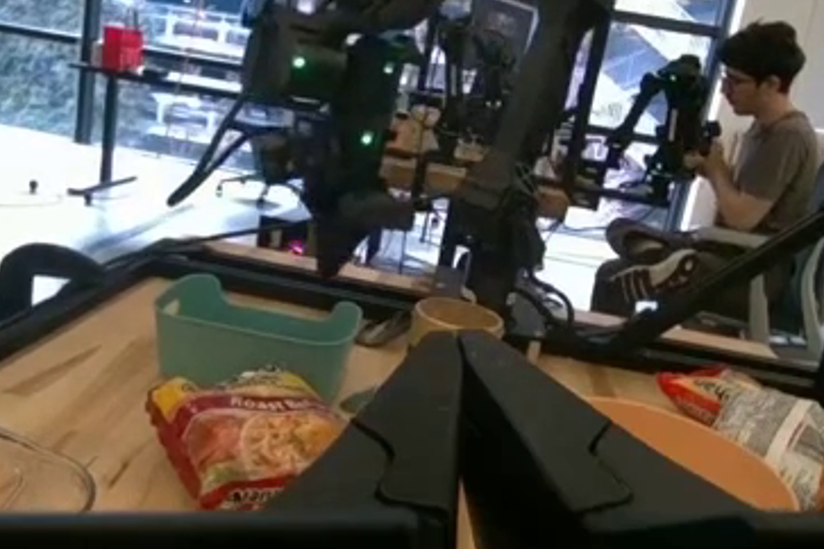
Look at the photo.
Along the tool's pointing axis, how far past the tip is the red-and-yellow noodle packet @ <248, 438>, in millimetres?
256 millimetres
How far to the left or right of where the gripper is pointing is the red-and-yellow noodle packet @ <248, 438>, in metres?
left: 0.095 metres
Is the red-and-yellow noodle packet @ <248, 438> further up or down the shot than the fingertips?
down
